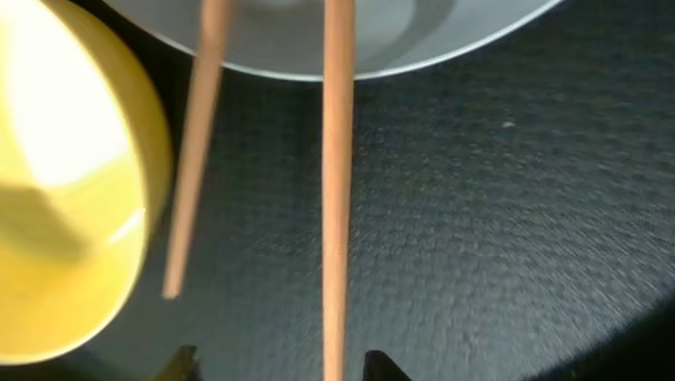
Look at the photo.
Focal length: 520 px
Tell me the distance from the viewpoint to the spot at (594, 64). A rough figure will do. It's 151 millimeters away.
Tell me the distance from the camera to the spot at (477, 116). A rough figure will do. About 159 millimeters.
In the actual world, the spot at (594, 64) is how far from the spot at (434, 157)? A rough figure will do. The distance is about 50 millimeters.
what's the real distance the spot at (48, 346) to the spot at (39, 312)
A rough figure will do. Around 20 millimeters.
